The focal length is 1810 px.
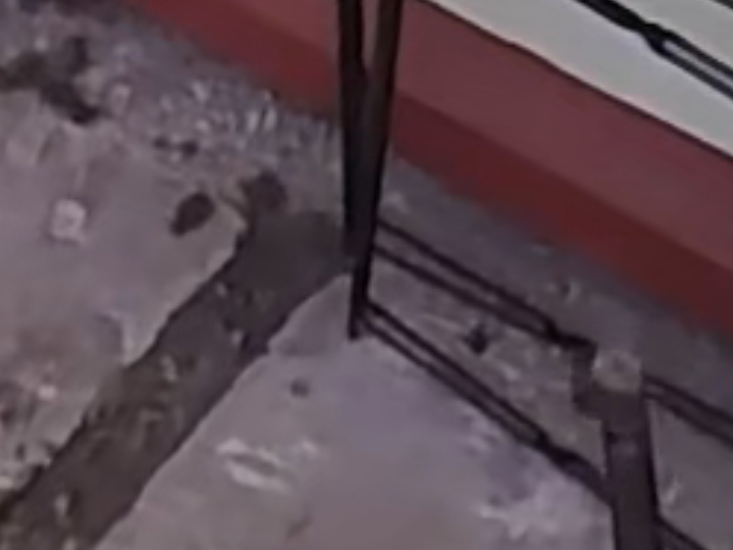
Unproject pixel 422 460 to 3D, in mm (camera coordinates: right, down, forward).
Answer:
(49, 156, 1558)

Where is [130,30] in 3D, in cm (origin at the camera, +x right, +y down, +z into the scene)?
(-22.2, -23.5, 177.5)

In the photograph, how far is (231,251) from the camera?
1.692 m

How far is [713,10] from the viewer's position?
1.181 metres

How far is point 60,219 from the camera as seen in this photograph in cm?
172.7

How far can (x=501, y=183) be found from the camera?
5.080 ft

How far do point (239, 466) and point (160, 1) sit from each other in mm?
421

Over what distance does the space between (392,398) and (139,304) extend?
249 millimetres

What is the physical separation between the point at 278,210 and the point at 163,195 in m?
0.107

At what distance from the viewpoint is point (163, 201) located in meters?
1.732

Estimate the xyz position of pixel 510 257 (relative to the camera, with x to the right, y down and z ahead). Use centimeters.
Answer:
(13.0, -1.6, 164.4)

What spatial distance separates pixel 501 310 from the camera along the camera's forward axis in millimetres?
1629

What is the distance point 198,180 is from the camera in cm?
173.5

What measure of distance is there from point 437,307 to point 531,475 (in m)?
0.185

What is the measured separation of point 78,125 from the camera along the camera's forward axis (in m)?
1.779

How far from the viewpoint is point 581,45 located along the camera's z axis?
1.279 metres
